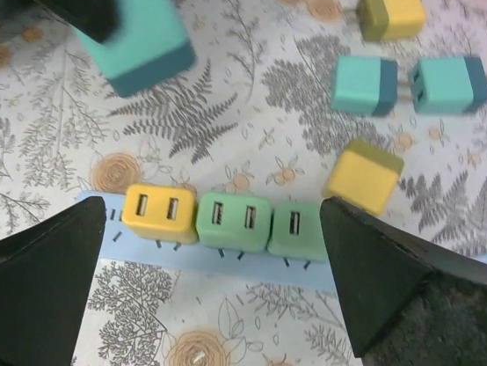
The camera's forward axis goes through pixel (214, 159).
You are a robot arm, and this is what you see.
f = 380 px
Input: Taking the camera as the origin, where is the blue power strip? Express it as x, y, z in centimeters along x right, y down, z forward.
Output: [1.3, 7.0, 26.0]
